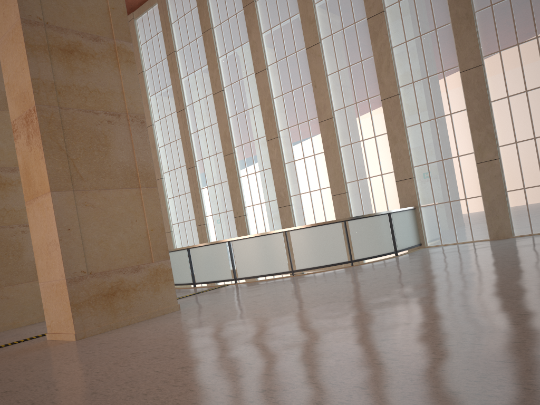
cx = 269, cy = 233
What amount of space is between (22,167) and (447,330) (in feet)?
34.8

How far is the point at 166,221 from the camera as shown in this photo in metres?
30.2

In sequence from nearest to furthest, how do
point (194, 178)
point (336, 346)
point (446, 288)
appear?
point (336, 346), point (446, 288), point (194, 178)

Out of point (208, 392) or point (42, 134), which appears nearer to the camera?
point (208, 392)

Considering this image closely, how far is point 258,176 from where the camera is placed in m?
24.9

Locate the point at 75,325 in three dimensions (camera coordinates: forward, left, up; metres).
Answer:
(10.90, 4.54, -2.15)

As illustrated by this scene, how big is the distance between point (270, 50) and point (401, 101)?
7735 millimetres

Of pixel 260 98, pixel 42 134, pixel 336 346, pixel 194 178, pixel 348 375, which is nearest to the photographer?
pixel 348 375

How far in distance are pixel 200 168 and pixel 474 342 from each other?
2388cm

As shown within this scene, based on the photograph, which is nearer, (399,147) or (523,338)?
(523,338)

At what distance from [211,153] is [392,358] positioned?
23.0 metres

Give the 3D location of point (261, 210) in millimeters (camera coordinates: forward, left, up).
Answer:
(25043, 467, 1232)

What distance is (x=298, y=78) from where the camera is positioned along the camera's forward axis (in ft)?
74.1

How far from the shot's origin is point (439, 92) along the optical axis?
18.4 meters

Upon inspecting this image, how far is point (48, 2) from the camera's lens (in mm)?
11503

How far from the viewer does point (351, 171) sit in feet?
69.8

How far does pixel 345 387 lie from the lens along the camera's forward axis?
4.69m

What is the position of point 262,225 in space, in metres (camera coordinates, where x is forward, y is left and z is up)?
(25.10, 0.38, 0.41)

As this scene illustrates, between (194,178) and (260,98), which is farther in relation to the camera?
(194,178)

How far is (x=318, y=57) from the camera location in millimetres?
21561

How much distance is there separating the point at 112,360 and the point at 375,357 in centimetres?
471

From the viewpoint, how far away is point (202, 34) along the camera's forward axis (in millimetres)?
26215

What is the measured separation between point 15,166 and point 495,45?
17849mm
